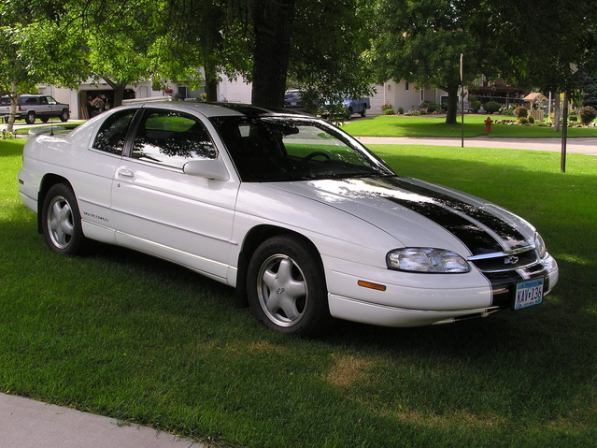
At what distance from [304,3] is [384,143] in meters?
14.4

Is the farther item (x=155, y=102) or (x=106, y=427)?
(x=155, y=102)

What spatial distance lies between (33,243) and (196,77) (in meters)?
15.3

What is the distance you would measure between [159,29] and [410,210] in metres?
9.64

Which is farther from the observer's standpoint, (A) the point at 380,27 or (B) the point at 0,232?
(A) the point at 380,27

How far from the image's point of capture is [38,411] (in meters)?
3.44

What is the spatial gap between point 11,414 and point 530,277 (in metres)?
3.10

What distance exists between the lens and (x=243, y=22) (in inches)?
403

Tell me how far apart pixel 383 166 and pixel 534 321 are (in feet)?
5.83

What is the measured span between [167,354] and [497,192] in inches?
319

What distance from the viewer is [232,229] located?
15.8 feet

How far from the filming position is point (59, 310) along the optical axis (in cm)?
492

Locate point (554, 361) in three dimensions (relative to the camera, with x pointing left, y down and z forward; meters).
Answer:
(-1.60, 0.86, 4.30)

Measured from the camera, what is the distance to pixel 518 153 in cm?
1889

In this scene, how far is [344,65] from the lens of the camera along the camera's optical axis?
13195 millimetres

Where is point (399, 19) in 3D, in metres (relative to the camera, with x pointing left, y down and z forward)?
(-4.70, -9.52, 31.97)

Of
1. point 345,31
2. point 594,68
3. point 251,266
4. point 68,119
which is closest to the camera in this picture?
point 251,266

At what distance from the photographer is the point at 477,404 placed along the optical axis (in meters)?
3.66

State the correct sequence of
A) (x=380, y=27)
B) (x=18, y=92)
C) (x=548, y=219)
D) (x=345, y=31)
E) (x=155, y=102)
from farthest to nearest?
(x=380, y=27) → (x=18, y=92) → (x=345, y=31) → (x=548, y=219) → (x=155, y=102)

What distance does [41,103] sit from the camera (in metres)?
42.3

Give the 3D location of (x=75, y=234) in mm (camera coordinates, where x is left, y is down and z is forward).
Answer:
(2024, 93, 6228)

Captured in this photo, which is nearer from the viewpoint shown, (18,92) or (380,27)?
(18,92)

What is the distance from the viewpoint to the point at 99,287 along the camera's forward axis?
17.9ft
